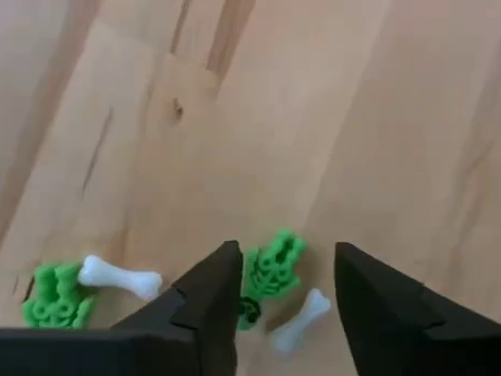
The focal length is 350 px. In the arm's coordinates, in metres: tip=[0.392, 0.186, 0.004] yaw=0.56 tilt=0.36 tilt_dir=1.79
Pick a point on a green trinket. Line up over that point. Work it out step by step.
Green trinket: pixel (272, 269)
Where the gripper would land: (291, 260)
Offset right in the image ~ -0.006 m
Offset up in the image ~ -0.002 m
Image right, in the arm's axes = (cos(yaw), sin(yaw)) = (cos(0.56), sin(0.56)) = (0.847, 0.531)
Image up, in the arm's axes = (-sin(yaw), cos(yaw)) = (-0.531, 0.847)
Move = offset right * image right + offset up * image up = -0.006 * (0.847, 0.531) + (-0.002) * (-0.531, 0.847) = (-0.004, -0.005) m
Goal = tip + move = (0.392, 0.186) + (-0.004, -0.005) = (0.388, 0.181) m
Distance to move = sqrt((-0.004)**2 + (-0.005)**2) = 0.006 m
Lined up before the move (within 0.02 m)? 0.006 < 0.02, so yes
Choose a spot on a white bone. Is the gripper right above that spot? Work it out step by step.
White bone: pixel (298, 322)
Where the gripper would land: (291, 260)
Offset right in the image ~ 0.005 m
Offset up in the image ~ -0.023 m
Image right, in the arm's axes = (cos(yaw), sin(yaw)) = (cos(0.56), sin(0.56)) = (0.847, 0.531)
Image up, in the arm's axes = (-sin(yaw), cos(yaw)) = (-0.531, 0.847)
Move = offset right * image right + offset up * image up = 0.005 * (0.847, 0.531) + (-0.023) * (-0.531, 0.847) = (0.016, -0.017) m
Goal = tip + move = (0.392, 0.186) + (0.016, -0.017) = (0.408, 0.169) m
Distance to move = sqrt(0.016**2 + (-0.017)**2) = 0.023 m
Lined up (within 0.02 m)? 0.023 >= 0.02, so no
